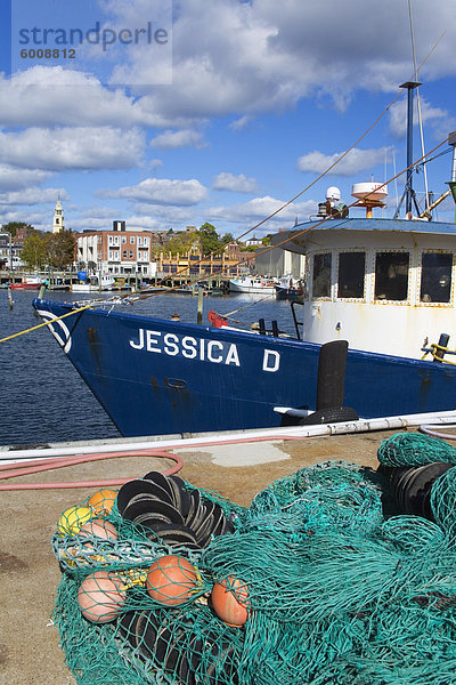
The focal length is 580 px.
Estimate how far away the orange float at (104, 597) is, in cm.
273.6
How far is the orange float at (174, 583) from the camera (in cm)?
268.0
